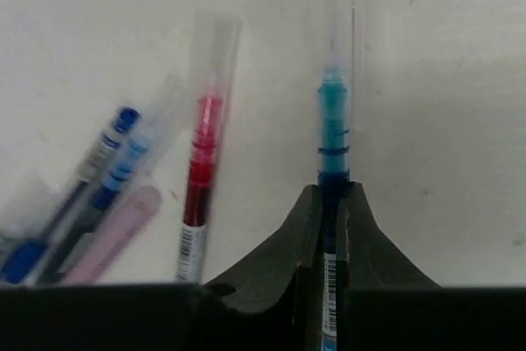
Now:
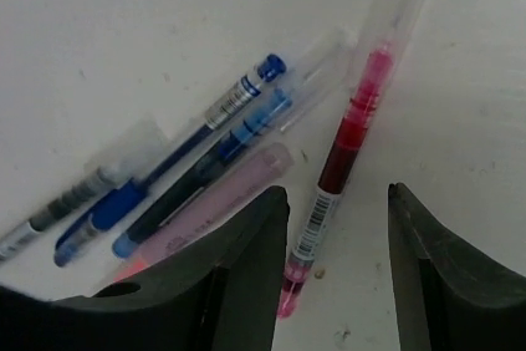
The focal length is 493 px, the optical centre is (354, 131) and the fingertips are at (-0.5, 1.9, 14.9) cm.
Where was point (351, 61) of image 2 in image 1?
[189, 104]
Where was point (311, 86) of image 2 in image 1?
[159, 132]
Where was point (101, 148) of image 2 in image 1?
out of view
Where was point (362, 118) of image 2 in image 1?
[206, 156]
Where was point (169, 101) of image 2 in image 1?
[49, 158]
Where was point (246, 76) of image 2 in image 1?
[104, 132]
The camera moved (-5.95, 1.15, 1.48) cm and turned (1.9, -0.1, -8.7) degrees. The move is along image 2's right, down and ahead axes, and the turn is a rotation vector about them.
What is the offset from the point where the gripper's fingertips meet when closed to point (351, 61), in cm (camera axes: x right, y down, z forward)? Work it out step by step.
Match in image 1: (189, 104)
Lens distortion: small
Without the rotation = (189, 104) rotated by (-1.9, 0.1, 8.7) degrees = (195, 96)
Shift in x = 195 - 351 = -156 px
Pixels from centre = 195 - 354 = -159 px
Depth = (focal length * move right - pixels from centre * move ahead) / shift = (493 * (-5.95) - (-159) * 1.48) / (-156) = (-2933.35 - (-235.32)) / (-156) = -2698.03 / (-156) = 17.3 cm
Right of the camera = (x - centre x) * depth / focal length = (351 - 354) * 17.3 / 493 = -0.1 cm
Down from the camera = (y - centre y) * depth / focal length = (61 - 131) * 17.3 / 493 = -2.5 cm
From the fingertips = (right, down, depth) - fingertips = (-0.1, -2.5, 17.3) - (-0.5, 1.9, 14.9) = (0.4, -4.4, 2.4) cm
Between the fingers? no
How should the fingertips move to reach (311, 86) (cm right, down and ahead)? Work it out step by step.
Match in image 1: (159, 132)
Lens distortion: small
Without the rotation = (159, 132) rotated by (-1.9, 0.1, 8.7) degrees = (161, 119)
Shift in x = 161 - 311 = -150 px
Pixels from centre = 161 - 354 = -193 px
Depth = (focal length * move right - pixels from centre * move ahead) / shift = (493 * (-5.95) - (-193) * 1.48) / (-150) = (-2933.35 - (-285.64)) / (-150) = -2647.71 / (-150) = 17.7 cm
Right of the camera = (x - centre x) * depth / focal length = (311 - 354) * 17.7 / 493 = -1.5 cm
Down from the camera = (y - centre y) * depth / focal length = (86 - 131) * 17.7 / 493 = -1.6 cm
From the fingertips = (right, down, depth) - fingertips = (-1.5, -1.6, 17.7) - (-0.5, 1.9, 14.9) = (-1.0, -3.5, 2.8) cm
Between the fingers? no
